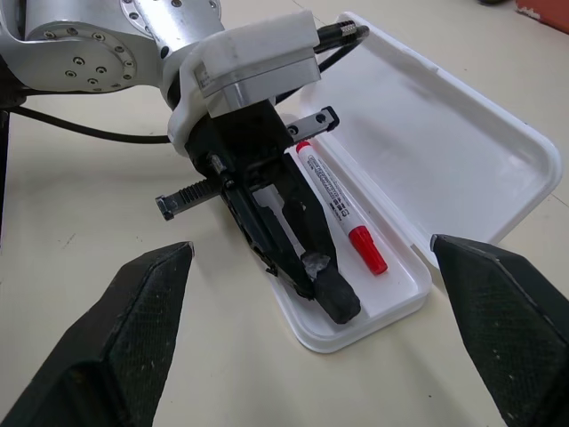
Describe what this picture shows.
A robot arm with a black gripper reaches into an open white case holding a red and white marker, with two dark gripper fingers at the lower edges of the view.
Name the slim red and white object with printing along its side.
It is a marker pen.
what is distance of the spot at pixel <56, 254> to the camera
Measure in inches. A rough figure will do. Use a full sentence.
The depth at the spot at pixel <56, 254> is 9 inches.
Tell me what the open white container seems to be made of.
It seems to be made of plastic.
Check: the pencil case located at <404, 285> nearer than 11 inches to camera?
Yep
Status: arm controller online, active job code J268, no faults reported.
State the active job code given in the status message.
The active job code is J268.
